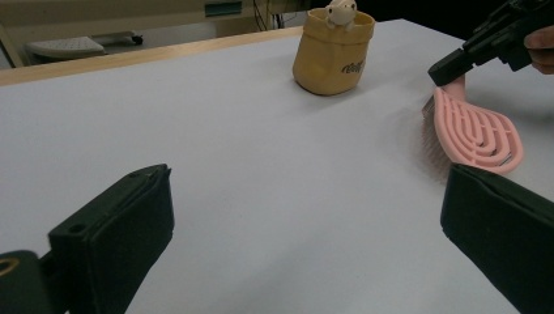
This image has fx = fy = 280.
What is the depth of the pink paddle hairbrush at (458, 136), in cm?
26.6
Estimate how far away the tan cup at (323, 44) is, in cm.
31.3
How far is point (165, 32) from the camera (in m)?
2.040
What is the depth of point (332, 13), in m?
0.265
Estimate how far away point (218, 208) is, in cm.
19.4
